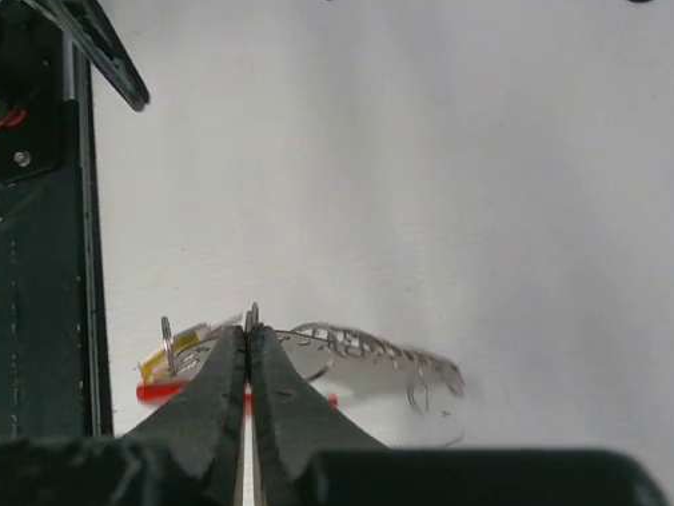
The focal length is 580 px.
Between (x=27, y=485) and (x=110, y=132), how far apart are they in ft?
1.587

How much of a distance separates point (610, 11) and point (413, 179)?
0.520ft

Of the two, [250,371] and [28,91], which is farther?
[28,91]

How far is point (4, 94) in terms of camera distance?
47.8 cm

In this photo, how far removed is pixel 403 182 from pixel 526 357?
13.4 cm

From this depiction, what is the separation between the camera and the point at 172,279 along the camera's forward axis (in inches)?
16.43

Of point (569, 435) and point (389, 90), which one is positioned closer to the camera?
point (569, 435)

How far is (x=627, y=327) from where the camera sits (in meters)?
0.344

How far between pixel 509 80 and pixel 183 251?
25.2 centimetres

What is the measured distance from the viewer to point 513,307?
360 millimetres

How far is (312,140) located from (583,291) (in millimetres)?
200

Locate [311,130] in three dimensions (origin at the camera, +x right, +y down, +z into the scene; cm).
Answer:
(-2.0, -8.9, 42.1)

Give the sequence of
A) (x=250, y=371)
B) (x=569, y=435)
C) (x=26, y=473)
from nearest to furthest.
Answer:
(x=26, y=473) → (x=250, y=371) → (x=569, y=435)

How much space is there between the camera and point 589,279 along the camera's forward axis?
355mm

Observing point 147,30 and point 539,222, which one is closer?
point 539,222

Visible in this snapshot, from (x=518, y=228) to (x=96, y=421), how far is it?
0.323 metres

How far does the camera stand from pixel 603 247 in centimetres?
35.8

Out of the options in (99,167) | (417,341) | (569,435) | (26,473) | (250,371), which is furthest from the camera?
(99,167)

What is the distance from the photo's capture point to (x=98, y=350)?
42.2cm

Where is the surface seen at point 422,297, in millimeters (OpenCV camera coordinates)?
(52, 28, 374)

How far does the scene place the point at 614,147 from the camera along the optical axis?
0.370 m

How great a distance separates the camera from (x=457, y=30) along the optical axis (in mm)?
414

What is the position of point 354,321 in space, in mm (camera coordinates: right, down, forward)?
(10, 44, 380)
